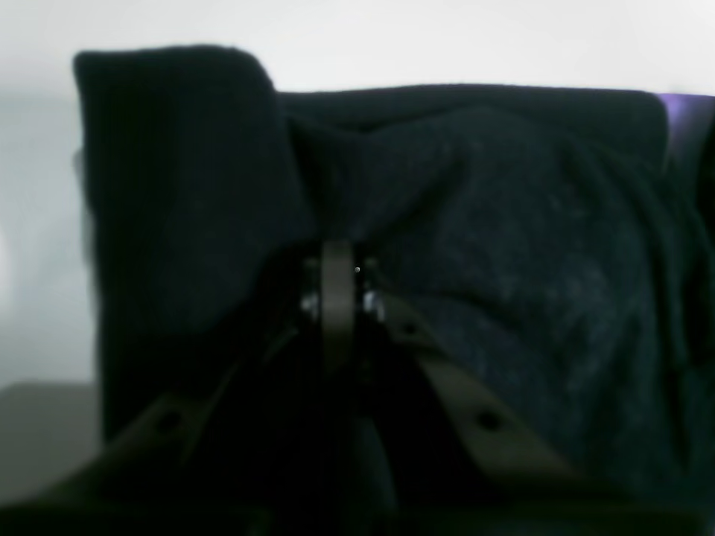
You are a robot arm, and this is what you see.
depth from camera for the spot at (86, 390)
(in inches)
Answer: ~4.3 in
How far is the spot at (645, 137) from me, looking through this camera in inches?
Answer: ~6.8 in
How far off is the spot at (10, 228) from whoever took this picture in inches?
Answer: ~4.1 in
More than 2 in between the camera and the spot at (0, 326)?
Answer: Yes
Tell me the distance from the viewpoint to the spot at (266, 49). (in inches)
Answer: ~5.2 in
Need depth of the spot at (573, 39) from the camera. (in inches)
Answer: ~6.9 in
Measure how far the spot at (649, 78) and the spot at (10, 228) are from each other. (in inches)
Answer: ~10.0 in
